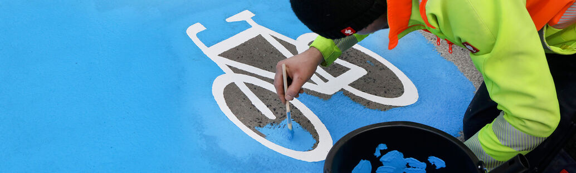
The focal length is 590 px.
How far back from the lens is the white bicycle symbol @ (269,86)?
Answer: 1.74m
